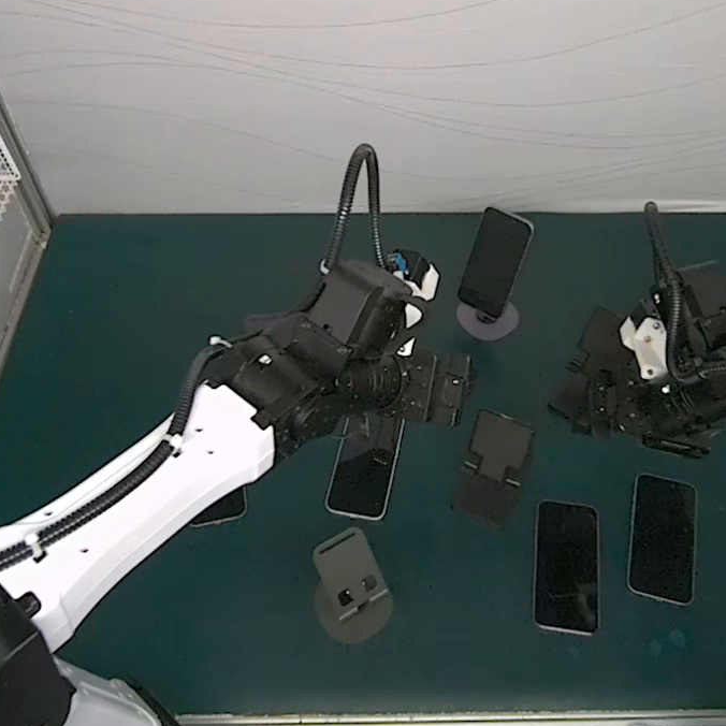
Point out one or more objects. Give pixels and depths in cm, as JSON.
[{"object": "white centre phone", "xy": [344, 492], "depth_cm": 93.4}, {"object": "front left teal phone", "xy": [659, 509], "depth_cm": 92.2}, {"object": "dark centre stand", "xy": [492, 474], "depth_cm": 91.5}, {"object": "back centre phone", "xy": [502, 243], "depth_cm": 100.8}, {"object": "dark angular stand", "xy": [590, 390], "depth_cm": 76.2}]
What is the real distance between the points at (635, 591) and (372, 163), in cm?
56.5
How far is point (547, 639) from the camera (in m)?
0.839
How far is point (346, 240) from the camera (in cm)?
59.4
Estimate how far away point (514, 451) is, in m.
0.888
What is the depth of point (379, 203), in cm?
67.9
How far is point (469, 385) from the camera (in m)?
0.705
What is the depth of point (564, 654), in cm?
83.1
